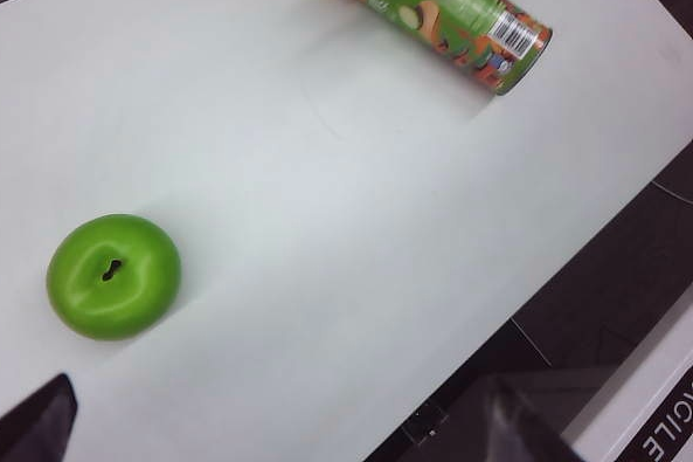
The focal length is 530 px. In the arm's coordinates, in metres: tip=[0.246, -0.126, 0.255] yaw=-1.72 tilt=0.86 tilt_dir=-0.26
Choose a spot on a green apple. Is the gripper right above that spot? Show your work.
Green apple: pixel (115, 271)
Going straight down, the gripper lands at: (258, 378)
Gap right in the picture: about -0.092 m
Gap up in the picture: about 0.060 m
Picture right, in the arm's axes = (cos(yaw), sin(yaw)) = (cos(-1.72), sin(-1.72)) = (-0.149, -0.989)
Picture up, in the arm's axes = (-sin(yaw), cos(yaw)) = (0.989, -0.149)
Move = gap right * picture right + gap up * picture up = -0.092 * (-0.149, -0.989) + 0.060 * (0.989, -0.149) = (0.073, 0.082) m
New position = tip + move = (0.246, -0.126) + (0.073, 0.082) = (0.319, -0.044) m
Length of the move = sqrt(0.073^2 + 0.082^2) = 0.110 m
Lined up (within 0.02 m)? 0.110 >= 0.02, so no
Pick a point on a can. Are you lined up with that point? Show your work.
Can: pixel (439, 2)
Going straight down, the gripper lands at: (258, 378)
Gap right in the picture: about 0.123 m
Gap up in the picture: about 0.282 m
Picture right, in the arm's axes = (cos(yaw), sin(yaw)) = (cos(-1.72), sin(-1.72)) = (-0.149, -0.989)
Picture up, in the arm's axes = (-sin(yaw), cos(yaw)) = (0.989, -0.149)
Move = gap right * picture right + gap up * picture up = 0.123 * (-0.149, -0.989) + 0.282 * (0.989, -0.149) = (0.261, -0.164) m
New position = tip + move = (0.246, -0.126) + (0.261, -0.164) = (0.507, -0.290) m
Length of the move = sqrt(0.261^2 + (-0.164)^2) = 0.308 m
Lined up (within 0.02 m)? 0.308 >= 0.02, so no
